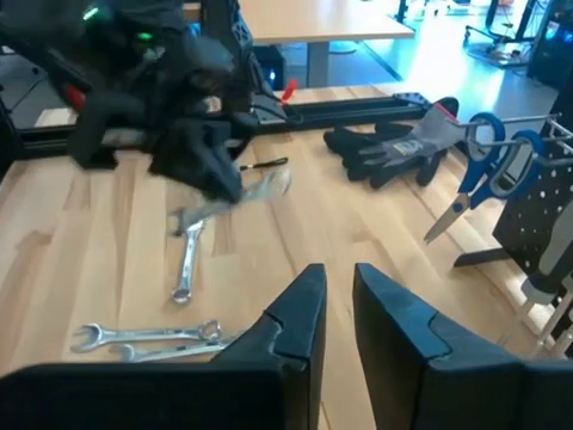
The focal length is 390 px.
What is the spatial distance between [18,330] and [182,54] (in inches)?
12.13

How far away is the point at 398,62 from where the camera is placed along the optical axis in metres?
3.46

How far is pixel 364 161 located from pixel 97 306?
39.9cm

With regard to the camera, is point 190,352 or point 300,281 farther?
point 190,352

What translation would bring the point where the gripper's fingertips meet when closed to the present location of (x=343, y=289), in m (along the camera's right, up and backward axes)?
(0.045, -0.065, -0.321)

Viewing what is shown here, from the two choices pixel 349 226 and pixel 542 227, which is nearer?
pixel 542 227

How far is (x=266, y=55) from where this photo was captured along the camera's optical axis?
6.696 feet

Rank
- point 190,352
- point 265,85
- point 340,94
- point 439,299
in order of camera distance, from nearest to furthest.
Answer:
point 190,352 < point 439,299 < point 265,85 < point 340,94

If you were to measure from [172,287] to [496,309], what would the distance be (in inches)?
13.91

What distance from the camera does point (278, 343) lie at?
2.48 inches

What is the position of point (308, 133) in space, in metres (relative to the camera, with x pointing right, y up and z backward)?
(0.041, 0.148, -0.702)

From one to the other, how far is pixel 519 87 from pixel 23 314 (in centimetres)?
364.8

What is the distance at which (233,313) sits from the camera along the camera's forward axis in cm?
40.8

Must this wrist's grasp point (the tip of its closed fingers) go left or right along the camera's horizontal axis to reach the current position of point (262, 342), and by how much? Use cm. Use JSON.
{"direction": "left", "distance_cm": 2.2}

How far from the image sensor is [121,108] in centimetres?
27.5

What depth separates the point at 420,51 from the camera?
3.71 meters

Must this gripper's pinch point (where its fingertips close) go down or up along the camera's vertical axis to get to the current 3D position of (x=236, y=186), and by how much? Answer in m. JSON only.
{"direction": "up", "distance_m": 0.042}

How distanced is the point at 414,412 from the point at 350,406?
0.31m

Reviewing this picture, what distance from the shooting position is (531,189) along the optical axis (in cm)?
39.6

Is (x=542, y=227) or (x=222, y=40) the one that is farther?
(x=222, y=40)

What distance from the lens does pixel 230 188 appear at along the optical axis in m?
0.33

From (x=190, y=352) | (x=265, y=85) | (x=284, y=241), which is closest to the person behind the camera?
(x=190, y=352)

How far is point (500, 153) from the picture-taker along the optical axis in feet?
1.09

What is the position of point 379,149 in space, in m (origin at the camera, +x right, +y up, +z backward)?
(0.147, 0.103, -0.606)

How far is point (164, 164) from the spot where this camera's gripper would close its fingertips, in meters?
0.26

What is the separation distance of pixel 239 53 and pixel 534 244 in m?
0.47

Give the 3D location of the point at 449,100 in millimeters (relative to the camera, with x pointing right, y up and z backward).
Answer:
(317, 222, -730)
